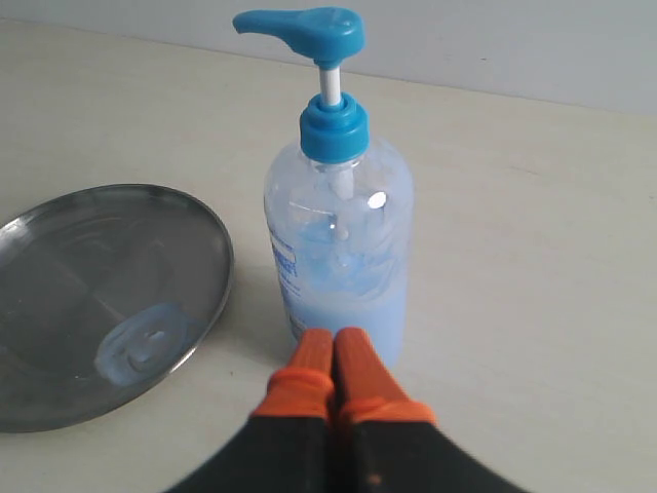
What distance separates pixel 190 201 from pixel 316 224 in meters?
0.28

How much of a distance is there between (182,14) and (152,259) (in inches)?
16.48

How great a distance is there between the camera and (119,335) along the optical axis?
0.43 metres

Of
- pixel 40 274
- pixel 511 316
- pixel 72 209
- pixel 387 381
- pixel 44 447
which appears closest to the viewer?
pixel 387 381

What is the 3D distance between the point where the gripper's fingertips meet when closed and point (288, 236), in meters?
0.16

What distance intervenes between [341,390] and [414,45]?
1.982 feet

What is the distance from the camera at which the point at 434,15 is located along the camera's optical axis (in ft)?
1.96

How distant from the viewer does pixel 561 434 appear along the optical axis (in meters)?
0.35

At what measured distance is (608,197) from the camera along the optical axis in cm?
50.2

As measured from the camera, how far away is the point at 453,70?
2.089ft

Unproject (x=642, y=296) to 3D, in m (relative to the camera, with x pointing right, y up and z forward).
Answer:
(0.261, -0.057, 0.423)

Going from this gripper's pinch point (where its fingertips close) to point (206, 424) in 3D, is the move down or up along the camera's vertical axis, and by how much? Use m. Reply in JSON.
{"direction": "down", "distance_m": 0.111}

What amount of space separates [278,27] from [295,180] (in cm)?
7.7

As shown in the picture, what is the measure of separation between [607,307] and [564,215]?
4.20 inches

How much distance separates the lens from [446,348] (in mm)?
401

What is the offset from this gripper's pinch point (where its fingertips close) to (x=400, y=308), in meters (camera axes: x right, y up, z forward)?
(0.049, -0.022, 0.228)

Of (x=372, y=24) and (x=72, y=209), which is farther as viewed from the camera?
(x=372, y=24)

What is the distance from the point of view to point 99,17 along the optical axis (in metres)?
0.80

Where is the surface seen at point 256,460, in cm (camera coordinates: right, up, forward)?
(-0.9, -3.1, 6.8)

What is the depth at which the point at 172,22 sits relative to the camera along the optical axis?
0.75 metres

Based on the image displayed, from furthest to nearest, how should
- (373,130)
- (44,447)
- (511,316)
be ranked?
(373,130) > (511,316) > (44,447)

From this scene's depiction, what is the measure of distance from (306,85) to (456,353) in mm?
425

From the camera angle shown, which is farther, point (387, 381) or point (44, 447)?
point (44, 447)

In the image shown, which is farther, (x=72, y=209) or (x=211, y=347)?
(x=72, y=209)

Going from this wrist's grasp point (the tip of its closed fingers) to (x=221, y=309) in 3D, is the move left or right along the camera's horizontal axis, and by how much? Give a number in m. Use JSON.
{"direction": "left", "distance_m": 0.090}

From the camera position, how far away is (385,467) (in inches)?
2.59

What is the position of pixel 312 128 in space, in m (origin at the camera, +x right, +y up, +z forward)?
(-0.007, 0.048, 0.248)
